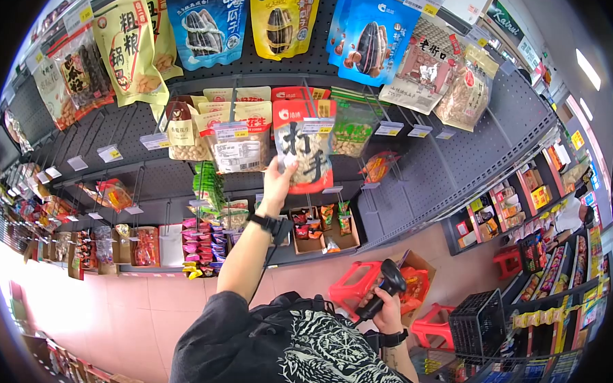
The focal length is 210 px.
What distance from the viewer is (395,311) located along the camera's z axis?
15.83 inches

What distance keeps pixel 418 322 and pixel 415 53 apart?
6.351 feet

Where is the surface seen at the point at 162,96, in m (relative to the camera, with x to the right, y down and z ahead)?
(-0.283, -0.186, 0.311)

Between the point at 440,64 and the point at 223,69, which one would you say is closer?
the point at 440,64

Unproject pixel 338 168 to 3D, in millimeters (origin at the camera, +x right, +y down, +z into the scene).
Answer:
(151, -107, 987)

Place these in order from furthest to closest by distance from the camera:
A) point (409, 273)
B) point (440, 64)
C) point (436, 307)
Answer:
point (436, 307) > point (409, 273) > point (440, 64)

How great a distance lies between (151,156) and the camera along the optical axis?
1.981 ft

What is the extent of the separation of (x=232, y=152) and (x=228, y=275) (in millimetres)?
296

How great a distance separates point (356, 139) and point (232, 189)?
60.0 cm

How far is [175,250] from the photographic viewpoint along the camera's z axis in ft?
3.678

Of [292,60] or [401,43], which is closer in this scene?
[401,43]

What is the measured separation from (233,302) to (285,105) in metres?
0.431

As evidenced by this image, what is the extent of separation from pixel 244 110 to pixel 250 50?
162mm

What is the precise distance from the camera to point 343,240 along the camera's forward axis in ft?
4.850

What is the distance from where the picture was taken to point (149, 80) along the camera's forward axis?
0.265m

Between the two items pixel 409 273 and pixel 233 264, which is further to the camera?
pixel 409 273

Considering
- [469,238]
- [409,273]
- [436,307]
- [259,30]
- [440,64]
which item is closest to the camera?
[259,30]

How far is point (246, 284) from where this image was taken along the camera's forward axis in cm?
40.7

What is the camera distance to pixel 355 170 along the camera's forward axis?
3.328 feet

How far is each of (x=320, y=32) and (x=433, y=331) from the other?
6.339 ft

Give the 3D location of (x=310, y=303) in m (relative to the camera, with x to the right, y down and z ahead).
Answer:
(0.010, 0.326, 0.549)

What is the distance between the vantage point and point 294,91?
1.677 ft

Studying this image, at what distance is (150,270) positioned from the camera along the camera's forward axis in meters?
0.999
